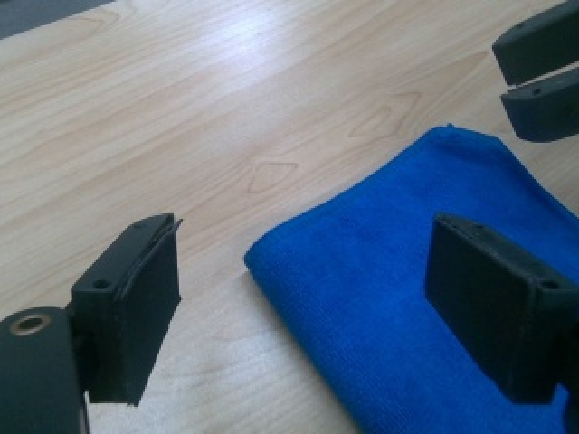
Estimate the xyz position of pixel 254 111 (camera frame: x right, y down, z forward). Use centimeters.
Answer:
(-2.1, -6.1, 22.6)

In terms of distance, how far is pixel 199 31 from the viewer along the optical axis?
25.9 centimetres

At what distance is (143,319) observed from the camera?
7.7cm

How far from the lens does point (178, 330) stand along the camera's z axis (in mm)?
159

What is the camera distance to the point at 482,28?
291 mm

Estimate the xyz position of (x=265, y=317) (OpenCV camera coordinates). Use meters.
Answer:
(-0.011, 0.043, 0.167)

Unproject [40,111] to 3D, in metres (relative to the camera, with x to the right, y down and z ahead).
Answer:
(-0.140, -0.060, 0.210)

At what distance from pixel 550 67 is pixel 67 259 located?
22.5cm

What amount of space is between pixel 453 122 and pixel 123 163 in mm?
189

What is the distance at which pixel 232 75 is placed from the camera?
240 millimetres

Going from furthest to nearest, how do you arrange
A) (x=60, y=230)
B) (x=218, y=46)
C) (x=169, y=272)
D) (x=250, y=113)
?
(x=218, y=46)
(x=250, y=113)
(x=60, y=230)
(x=169, y=272)

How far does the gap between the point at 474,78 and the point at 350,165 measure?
0.384 ft

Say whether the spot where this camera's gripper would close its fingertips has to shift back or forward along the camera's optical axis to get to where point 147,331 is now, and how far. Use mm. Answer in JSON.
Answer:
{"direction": "back", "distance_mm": 34}

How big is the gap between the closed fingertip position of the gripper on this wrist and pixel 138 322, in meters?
0.05

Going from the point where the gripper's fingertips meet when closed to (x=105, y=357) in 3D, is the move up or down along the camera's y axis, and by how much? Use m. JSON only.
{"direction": "down", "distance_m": 0.018}

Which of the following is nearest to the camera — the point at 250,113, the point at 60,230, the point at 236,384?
the point at 236,384

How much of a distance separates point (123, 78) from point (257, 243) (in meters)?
0.15

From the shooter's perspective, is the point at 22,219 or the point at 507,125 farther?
the point at 507,125

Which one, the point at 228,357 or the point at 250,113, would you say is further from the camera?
the point at 250,113

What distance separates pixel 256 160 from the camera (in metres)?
0.21

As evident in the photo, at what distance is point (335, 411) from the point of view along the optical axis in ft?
0.50

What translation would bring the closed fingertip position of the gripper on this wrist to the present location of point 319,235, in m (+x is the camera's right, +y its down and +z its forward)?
(0.011, 0.001, 0.057)

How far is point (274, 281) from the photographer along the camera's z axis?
0.16 metres

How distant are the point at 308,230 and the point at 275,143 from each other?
67 millimetres

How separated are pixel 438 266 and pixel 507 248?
20 mm

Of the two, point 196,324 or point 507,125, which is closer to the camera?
point 196,324

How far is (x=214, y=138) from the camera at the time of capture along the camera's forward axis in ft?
0.70
